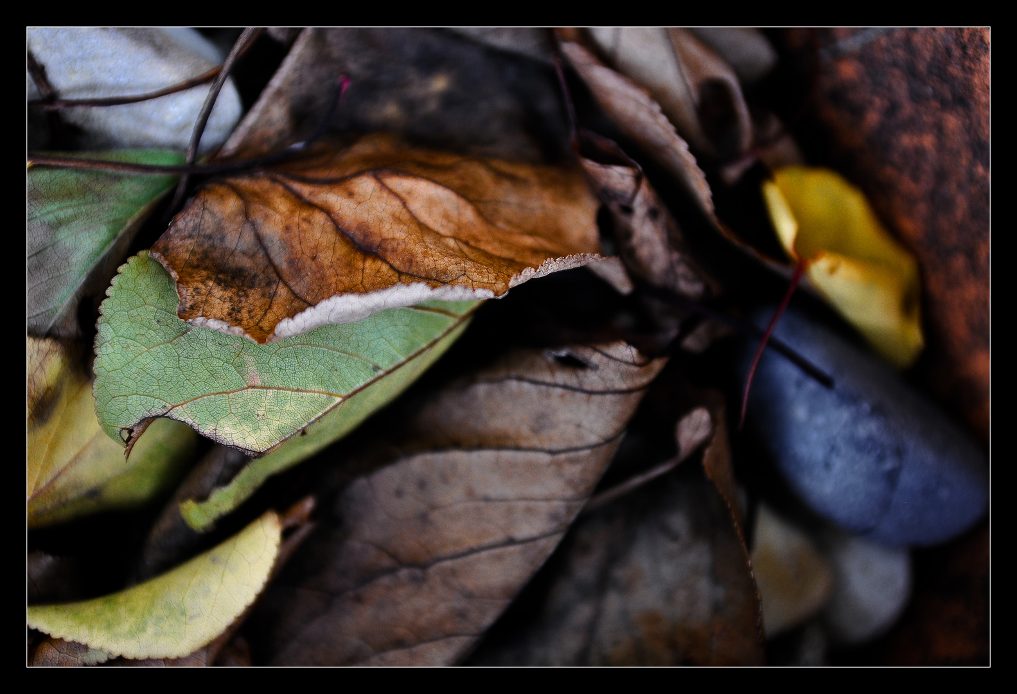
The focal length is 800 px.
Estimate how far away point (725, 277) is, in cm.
12.8
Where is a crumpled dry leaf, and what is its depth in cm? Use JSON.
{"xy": [368, 236], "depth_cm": 9.9}
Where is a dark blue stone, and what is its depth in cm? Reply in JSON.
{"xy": [863, 442], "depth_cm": 12.2}
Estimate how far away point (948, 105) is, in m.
0.12
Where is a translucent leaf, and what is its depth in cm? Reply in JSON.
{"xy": [253, 371], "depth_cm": 9.8}
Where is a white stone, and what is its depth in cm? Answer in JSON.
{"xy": [133, 76], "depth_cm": 11.2}
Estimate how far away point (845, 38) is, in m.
0.13
